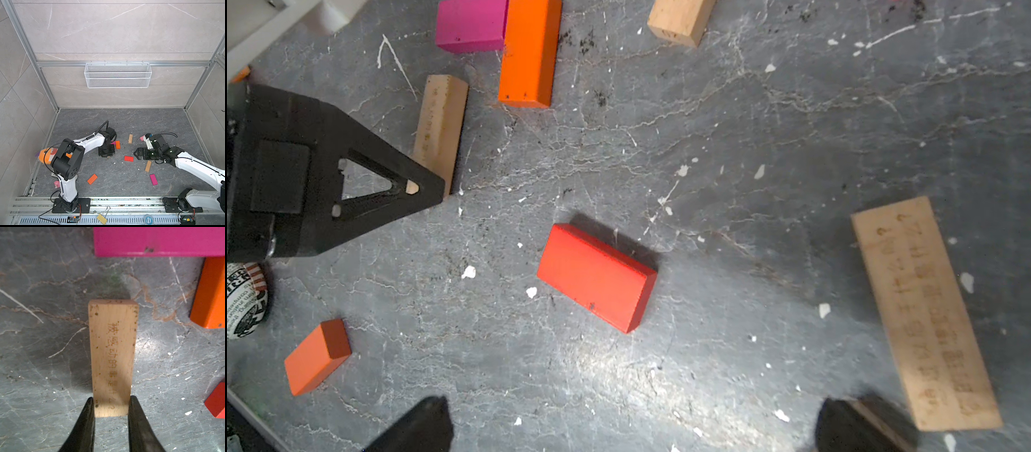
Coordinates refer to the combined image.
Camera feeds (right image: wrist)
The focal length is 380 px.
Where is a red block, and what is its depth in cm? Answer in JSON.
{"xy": [595, 277], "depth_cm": 19.2}
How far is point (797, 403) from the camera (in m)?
0.165
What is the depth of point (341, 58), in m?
0.321
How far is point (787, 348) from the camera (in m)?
0.168
